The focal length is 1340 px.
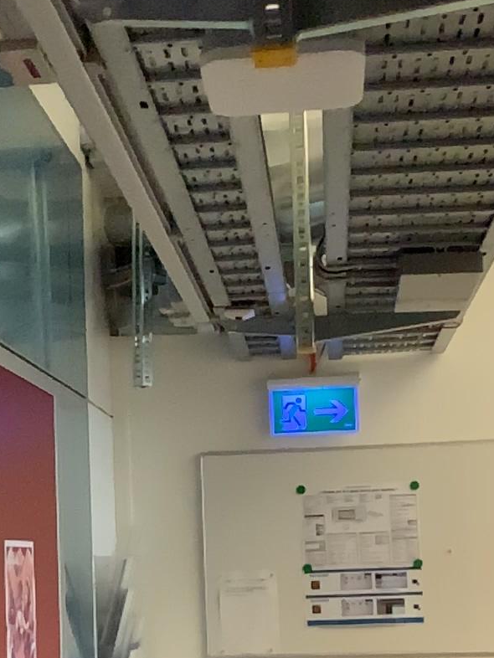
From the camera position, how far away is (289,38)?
1759 millimetres

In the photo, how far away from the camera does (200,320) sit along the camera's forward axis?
161 inches

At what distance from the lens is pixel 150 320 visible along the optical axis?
4.81 metres

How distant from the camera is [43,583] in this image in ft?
11.4

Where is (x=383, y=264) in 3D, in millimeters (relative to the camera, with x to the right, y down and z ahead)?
(354, -168, 3554)

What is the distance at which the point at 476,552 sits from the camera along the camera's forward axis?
466 centimetres

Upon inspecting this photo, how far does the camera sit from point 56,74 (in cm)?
199

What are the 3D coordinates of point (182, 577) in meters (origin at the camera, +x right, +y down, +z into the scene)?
(-0.23, 0.89, 4.71)

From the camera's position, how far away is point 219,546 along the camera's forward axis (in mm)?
4720

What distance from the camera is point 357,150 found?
8.17 feet

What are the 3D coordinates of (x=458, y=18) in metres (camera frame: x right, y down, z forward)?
(0.28, -0.41, 1.84)

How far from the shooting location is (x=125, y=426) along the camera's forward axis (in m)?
4.81
